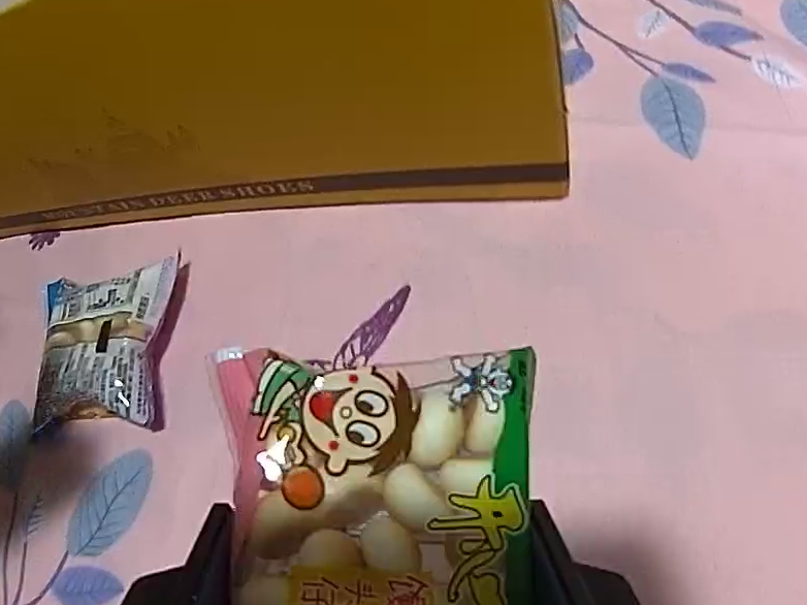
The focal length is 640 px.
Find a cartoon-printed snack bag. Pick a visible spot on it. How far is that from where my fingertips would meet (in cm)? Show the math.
Where the fingertips would meet: at (389, 532), depth ≈ 12.9 cm
Cartoon-printed snack bag: at (381, 484), depth ≈ 11.4 cm
Ahead = object depth − fingertip depth = 11.4 − 12.9 = -1.5 cm
Right of the fingertips ≈ -0.2 cm
Down from the fingertips ≈ -1.3 cm
Distance = √(ahead² + right² + down²) = √((-1.5)² + (-0.2)² + (-1.3)²) = 2.0 cm
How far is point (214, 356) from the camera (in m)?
0.223
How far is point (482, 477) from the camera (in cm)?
11.3
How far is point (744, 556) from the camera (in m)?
0.147
